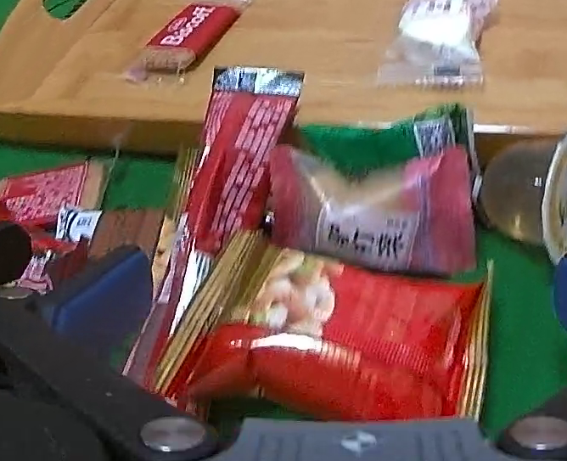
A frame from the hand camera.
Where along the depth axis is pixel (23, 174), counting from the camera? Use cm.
28.4 cm, roughly.
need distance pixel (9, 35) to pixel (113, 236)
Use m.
My estimate is 0.170 m.
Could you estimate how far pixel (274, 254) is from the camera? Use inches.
Roughly 7.8 in from the viewpoint.
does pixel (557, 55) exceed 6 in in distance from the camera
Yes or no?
Yes.
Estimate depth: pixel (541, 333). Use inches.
Pixel (541, 333) sits about 7.3 in away.
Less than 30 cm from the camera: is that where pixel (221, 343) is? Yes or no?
Yes.
